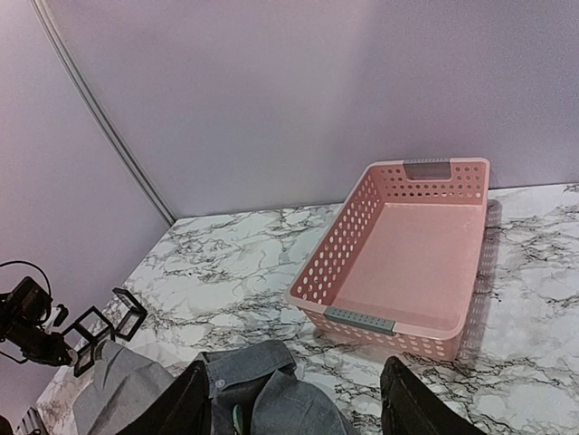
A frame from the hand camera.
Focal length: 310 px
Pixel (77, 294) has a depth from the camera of 67.7 cm.
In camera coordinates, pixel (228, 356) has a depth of 35.0 cm.
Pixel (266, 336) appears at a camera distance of 42.9 cm.
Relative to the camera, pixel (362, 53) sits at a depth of 40.6 cm.
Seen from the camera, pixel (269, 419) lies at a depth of 30.0 cm.
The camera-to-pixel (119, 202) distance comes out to 81.6 cm.
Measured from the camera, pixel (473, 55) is 33.4 cm away.
